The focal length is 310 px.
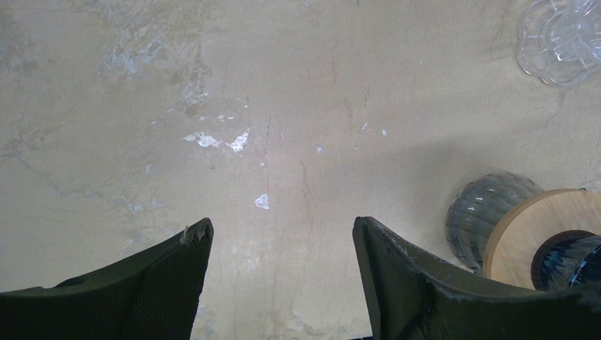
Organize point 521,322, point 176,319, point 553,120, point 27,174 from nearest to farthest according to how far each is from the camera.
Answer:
point 521,322 < point 176,319 < point 553,120 < point 27,174

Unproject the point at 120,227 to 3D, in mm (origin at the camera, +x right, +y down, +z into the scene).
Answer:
(-213, 63, 348)

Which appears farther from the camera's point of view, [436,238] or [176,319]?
[436,238]

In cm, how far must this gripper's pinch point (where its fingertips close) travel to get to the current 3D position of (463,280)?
8.5

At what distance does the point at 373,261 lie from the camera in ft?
0.440

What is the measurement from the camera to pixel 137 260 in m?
0.093

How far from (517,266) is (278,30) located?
0.992 ft

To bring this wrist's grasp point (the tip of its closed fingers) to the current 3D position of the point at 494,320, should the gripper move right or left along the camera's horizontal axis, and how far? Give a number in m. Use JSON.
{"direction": "right", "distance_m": 0.040}

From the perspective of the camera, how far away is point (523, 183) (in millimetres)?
308

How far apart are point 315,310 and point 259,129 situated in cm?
21.7

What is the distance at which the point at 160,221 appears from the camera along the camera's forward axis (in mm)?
346

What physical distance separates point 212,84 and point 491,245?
0.300 meters

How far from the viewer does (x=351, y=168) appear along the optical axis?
0.331m

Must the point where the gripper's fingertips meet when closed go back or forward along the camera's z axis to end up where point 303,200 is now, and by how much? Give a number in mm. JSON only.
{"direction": "forward", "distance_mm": 189}

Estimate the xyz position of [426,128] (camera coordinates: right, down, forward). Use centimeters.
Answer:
(12.9, -4.7, 32.3)

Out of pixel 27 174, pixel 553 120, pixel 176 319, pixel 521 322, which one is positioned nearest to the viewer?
pixel 521 322

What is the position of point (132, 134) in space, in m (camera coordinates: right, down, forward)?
(-0.191, -0.042, 0.335)

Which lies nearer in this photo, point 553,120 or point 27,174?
point 553,120

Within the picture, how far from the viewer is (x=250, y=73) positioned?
32.3cm

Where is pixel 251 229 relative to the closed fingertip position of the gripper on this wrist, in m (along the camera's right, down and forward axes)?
(-0.053, 0.038, 0.195)

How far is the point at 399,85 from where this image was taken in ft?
1.047

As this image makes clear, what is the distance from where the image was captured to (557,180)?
32.4cm

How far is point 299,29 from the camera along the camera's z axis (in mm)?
316

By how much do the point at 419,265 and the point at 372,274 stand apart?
45 millimetres

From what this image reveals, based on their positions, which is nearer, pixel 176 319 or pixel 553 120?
pixel 176 319

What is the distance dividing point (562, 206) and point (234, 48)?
1.057ft

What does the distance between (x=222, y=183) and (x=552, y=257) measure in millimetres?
301
